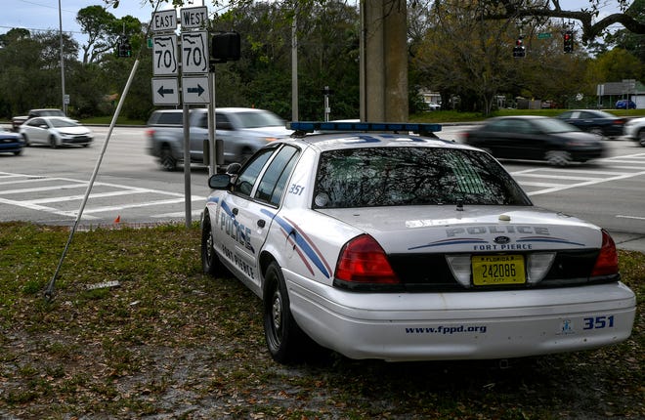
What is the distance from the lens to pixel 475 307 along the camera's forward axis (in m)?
4.22

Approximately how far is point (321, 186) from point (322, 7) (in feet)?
15.2

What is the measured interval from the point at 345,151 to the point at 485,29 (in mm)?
5341

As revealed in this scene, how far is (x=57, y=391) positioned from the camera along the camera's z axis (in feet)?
15.9

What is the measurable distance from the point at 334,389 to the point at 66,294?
3.47m

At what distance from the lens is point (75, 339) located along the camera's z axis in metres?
5.96

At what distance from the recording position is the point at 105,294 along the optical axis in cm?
728

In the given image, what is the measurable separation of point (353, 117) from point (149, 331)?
191ft

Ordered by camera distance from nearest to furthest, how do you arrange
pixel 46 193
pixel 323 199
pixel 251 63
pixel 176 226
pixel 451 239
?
pixel 451 239 → pixel 323 199 → pixel 176 226 → pixel 46 193 → pixel 251 63

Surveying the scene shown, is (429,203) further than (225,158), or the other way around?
(225,158)

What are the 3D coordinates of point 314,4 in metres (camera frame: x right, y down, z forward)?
(-0.10, -2.50, 9.77)

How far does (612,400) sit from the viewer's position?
4.59 metres

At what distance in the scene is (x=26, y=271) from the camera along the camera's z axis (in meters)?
8.30

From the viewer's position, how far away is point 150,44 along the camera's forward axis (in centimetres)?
1130

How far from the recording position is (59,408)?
455 cm

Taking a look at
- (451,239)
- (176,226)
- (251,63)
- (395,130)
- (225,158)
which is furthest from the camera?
(251,63)

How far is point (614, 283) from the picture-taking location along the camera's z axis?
4.61 m

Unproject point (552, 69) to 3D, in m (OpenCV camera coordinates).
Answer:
(18.38, -11.20, 64.06)

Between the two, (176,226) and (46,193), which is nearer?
(176,226)

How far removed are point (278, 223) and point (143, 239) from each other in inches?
222

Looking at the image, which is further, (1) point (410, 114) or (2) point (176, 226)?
(1) point (410, 114)

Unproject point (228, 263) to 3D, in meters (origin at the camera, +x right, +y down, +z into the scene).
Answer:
(-0.81, 0.46, 6.89)

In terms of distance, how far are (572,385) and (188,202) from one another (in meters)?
7.34
